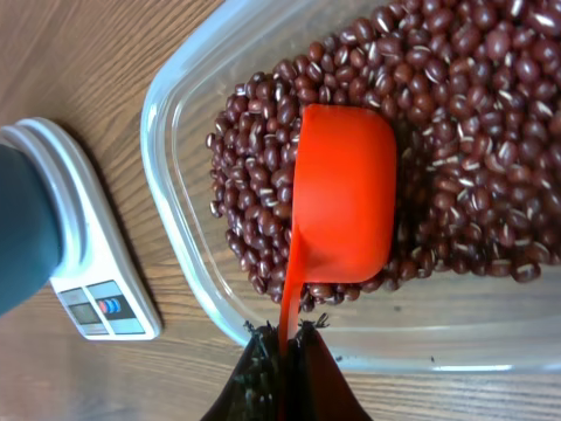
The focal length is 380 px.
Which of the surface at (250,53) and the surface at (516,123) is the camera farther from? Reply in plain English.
My answer is the surface at (250,53).
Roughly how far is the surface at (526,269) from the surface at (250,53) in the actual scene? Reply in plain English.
Just about 10.8 cm.
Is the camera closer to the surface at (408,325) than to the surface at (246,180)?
no
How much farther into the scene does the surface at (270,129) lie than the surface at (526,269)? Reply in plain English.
Depth difference is 3.9 cm.
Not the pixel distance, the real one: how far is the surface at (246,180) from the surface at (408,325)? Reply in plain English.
About 10.9 cm.
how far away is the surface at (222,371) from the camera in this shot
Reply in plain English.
Roughly 30.3 cm.
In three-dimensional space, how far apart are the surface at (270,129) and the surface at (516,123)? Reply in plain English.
About 8.2 cm, straight-line.
